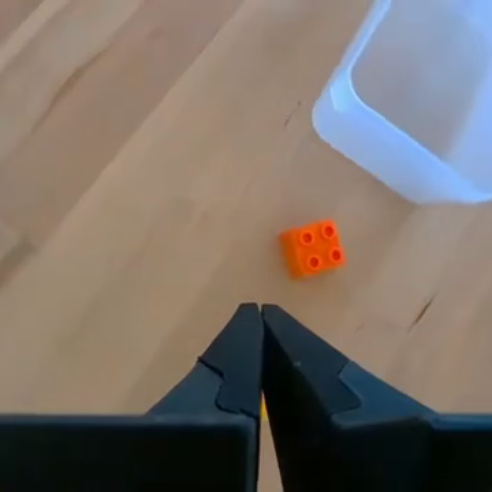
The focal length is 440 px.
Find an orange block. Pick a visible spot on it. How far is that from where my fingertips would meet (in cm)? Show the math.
Where the fingertips would meet: pixel (255, 328), depth: about 11.0 cm
Orange block: pixel (312, 241), depth: about 28.5 cm
Ahead = object depth - fingertip depth = 28.5 - 11.0 = 17.5 cm
Right of the fingertips: about 5.3 cm
Down from the fingertips: about -2.5 cm
Total distance = sqrt(ahead^2 + right^2 + down^2) = sqrt(17.5^2 + 5.3^2 + (-2.5)^2) = 18.5 cm
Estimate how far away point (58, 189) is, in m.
0.267
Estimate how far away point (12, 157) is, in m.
0.262
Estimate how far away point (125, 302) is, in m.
0.272
